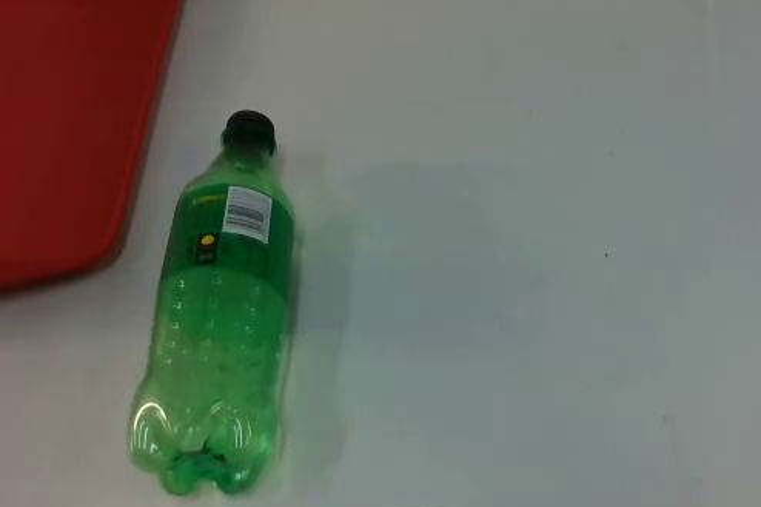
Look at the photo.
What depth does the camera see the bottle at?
44 centimetres
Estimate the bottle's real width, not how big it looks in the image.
7 centimetres
